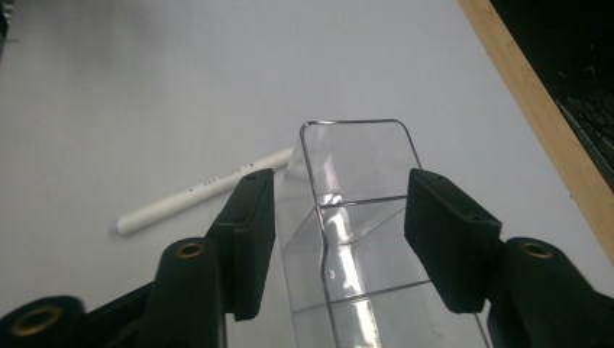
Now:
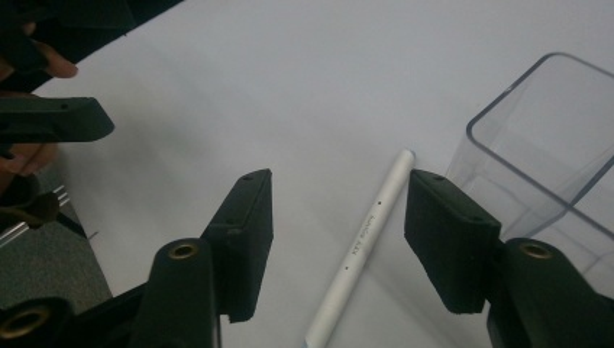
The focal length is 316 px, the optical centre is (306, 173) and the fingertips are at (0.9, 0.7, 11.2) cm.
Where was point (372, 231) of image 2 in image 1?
[232, 179]
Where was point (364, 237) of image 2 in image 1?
[221, 179]
